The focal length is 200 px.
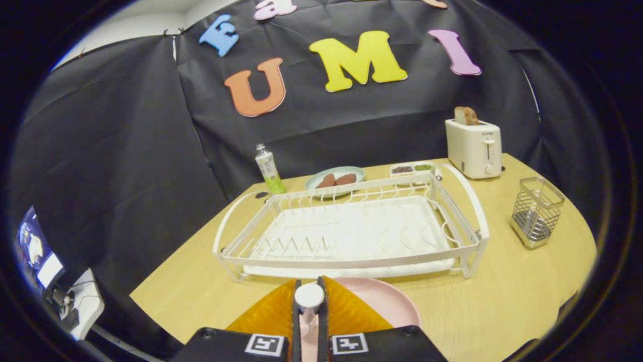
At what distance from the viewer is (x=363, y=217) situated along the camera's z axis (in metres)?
0.42

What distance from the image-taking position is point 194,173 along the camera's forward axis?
2.854 ft

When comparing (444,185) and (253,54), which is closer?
(444,185)

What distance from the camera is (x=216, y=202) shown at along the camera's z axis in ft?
3.13

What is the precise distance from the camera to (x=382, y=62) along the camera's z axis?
67.4 centimetres

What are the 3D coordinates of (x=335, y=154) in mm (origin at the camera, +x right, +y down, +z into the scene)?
(60, -126, 847)

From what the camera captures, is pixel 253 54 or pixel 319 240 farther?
pixel 253 54

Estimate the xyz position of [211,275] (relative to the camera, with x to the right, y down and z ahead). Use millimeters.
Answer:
(-228, 220, 329)

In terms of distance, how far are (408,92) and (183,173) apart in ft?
3.59

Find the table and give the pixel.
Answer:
(506, 309)

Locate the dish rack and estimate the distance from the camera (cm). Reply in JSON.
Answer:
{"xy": [351, 234], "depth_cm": 37.3}

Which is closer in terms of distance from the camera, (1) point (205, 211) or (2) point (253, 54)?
(2) point (253, 54)

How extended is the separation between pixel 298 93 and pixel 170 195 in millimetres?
786

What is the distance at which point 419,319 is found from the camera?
0.14 metres

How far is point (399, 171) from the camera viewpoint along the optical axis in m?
0.64

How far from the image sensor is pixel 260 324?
0.07 metres

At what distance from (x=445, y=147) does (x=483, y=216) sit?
0.68 metres

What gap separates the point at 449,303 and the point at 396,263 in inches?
3.88

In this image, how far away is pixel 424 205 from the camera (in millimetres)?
394
